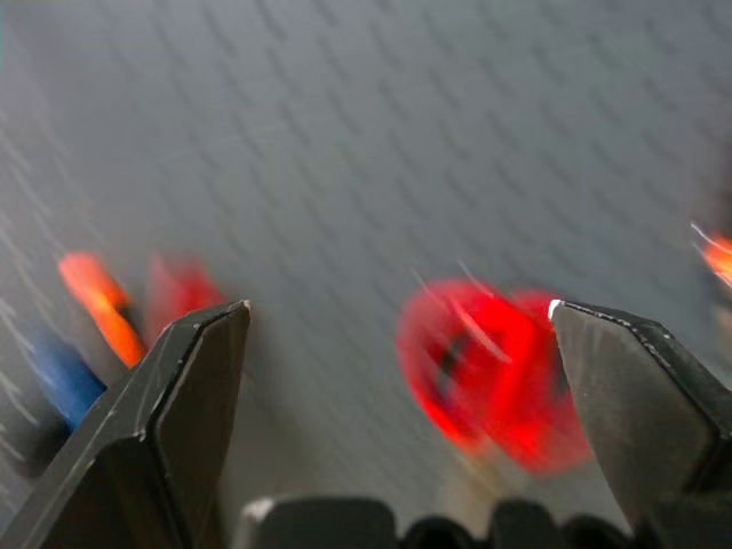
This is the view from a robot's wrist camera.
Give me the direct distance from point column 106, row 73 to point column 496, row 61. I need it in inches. roughly 7.0 inches
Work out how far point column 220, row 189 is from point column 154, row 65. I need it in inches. roughly 2.4 inches
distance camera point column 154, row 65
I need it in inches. roughly 8.0 inches
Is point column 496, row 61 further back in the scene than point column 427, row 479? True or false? false
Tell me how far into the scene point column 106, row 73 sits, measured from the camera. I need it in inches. roughly 8.2 inches
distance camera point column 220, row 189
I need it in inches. roughly 8.8 inches
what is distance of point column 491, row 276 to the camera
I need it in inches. roughly 8.8 inches
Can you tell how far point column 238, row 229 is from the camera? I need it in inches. roughly 9.0 inches
